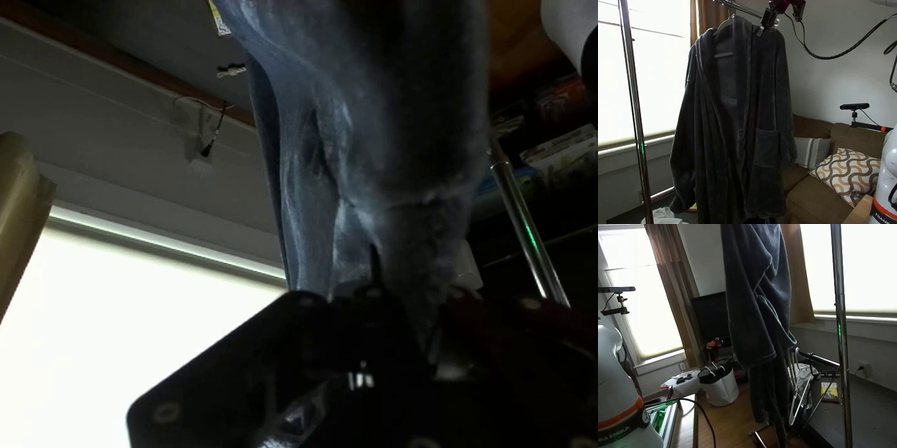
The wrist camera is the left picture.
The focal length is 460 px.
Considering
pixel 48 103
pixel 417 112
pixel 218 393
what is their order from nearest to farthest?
1. pixel 218 393
2. pixel 417 112
3. pixel 48 103

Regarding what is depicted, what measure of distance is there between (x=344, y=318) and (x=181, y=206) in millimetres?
1446

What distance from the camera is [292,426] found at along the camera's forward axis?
0.12 meters

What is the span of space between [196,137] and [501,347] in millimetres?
1734

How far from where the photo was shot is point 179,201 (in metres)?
1.53

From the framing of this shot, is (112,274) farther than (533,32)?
No

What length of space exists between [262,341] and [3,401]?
1133 millimetres

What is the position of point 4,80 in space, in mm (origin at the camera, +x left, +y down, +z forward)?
(914, -447, 1438)

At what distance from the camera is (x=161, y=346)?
1.25 meters

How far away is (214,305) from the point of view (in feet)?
4.60

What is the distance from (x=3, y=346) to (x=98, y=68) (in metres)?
1.08

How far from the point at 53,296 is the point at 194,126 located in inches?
33.42

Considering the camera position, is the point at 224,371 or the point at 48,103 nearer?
the point at 224,371

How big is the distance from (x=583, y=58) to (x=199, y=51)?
124.5 cm

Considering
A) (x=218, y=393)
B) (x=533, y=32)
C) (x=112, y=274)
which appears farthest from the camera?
(x=533, y=32)

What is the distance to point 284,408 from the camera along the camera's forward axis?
112mm

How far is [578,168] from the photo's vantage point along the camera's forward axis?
177.5 cm

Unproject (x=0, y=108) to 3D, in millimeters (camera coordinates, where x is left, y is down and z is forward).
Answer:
(884, -345, 1372)

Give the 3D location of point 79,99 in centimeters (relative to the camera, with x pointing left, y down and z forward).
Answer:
(74.1, -42.2, 155.8)

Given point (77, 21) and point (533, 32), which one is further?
point (533, 32)

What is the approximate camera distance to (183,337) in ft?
4.24

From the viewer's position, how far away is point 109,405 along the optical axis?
1.10 meters

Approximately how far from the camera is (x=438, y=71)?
107 millimetres
